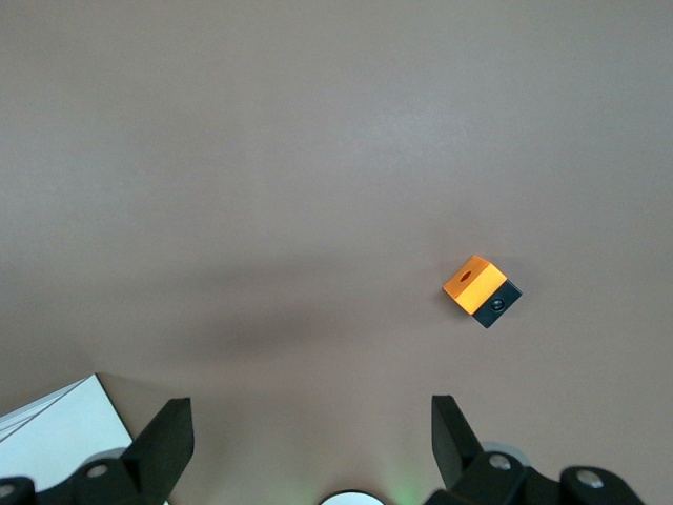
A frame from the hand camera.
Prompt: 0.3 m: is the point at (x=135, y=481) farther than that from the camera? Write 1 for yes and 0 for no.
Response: 0

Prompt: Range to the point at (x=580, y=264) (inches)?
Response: That's 24.6 in.

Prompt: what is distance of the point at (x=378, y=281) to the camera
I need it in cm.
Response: It's 63.3 cm away.

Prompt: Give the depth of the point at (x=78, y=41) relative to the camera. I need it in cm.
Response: Maybe 58.1 cm.

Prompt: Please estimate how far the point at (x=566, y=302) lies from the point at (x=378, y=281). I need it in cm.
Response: My estimate is 29.8 cm.

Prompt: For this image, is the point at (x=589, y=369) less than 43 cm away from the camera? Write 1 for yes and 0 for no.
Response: 0

